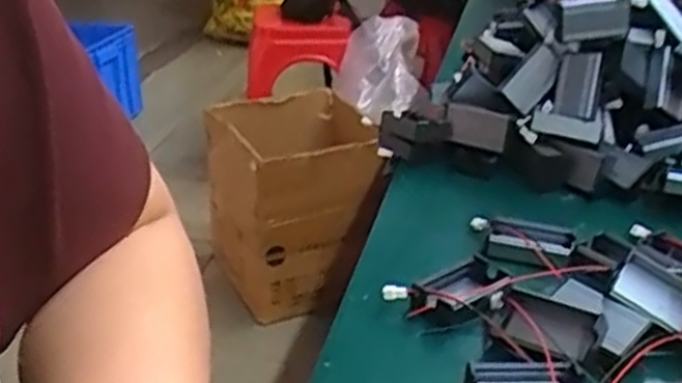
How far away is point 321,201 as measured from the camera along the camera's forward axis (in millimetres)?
1544

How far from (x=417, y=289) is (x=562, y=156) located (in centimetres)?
19.9

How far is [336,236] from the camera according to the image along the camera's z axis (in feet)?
5.002

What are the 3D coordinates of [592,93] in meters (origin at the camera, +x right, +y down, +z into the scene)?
(0.174, -0.068, 0.564)

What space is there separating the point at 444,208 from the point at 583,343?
18.6cm

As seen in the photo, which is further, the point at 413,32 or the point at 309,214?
the point at 413,32

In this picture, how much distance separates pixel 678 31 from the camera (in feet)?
1.967

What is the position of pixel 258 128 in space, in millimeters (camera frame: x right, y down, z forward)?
(-160, -123, 1568)

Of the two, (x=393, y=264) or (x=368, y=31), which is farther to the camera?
(x=368, y=31)

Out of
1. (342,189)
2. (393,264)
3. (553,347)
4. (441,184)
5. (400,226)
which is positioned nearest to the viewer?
(553,347)

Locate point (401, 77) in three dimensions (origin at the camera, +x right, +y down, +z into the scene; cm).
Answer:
(13.2, -24.8, 176.3)

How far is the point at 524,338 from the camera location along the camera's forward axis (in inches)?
15.84

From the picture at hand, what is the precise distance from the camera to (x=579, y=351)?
394 mm

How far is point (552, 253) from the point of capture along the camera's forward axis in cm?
48.5

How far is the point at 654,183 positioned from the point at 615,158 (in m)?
0.031

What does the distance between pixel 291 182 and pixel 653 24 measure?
1.039 m

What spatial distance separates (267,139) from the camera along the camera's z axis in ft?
5.005

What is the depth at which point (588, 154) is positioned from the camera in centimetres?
57.7

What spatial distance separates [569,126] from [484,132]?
62mm

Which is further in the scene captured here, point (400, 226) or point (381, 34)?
point (381, 34)

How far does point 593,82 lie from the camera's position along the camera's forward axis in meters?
0.572

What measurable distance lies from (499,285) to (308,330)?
3.806 ft

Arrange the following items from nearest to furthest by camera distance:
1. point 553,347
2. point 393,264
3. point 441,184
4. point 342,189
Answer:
point 553,347, point 393,264, point 441,184, point 342,189
